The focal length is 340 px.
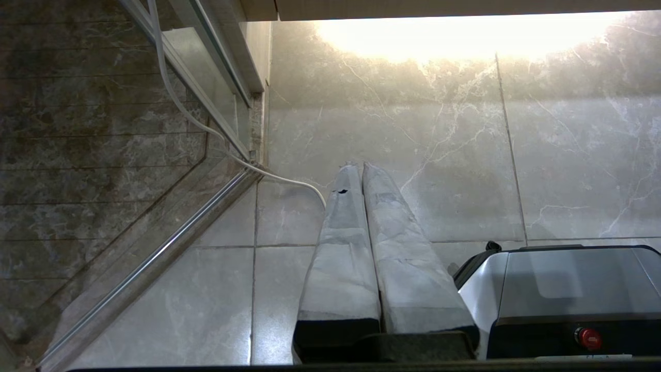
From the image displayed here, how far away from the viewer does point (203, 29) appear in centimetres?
48.2

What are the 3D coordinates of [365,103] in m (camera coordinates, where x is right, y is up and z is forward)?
(0.080, 0.190, 0.751)

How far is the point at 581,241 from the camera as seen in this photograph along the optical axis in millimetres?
682

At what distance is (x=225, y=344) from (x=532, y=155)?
28.89 inches

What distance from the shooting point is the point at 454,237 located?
679mm

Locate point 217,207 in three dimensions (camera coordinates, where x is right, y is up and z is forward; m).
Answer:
(-0.222, -0.038, 0.669)

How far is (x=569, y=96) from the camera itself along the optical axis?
755mm

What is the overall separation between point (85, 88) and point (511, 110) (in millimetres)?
952

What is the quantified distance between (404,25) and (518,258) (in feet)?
1.963

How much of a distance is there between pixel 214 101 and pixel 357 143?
0.331 meters

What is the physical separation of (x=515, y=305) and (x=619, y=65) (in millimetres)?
692

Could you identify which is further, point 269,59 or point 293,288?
point 269,59

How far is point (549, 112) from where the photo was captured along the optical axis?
0.745 metres

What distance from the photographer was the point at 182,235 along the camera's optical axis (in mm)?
649

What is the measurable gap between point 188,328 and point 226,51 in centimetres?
50.3

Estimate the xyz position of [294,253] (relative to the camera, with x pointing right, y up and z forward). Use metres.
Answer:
(-0.069, -0.129, 0.669)

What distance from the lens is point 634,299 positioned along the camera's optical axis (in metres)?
0.436

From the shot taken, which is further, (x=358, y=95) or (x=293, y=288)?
(x=358, y=95)

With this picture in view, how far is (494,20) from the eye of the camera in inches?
31.34

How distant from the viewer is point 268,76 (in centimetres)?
74.8
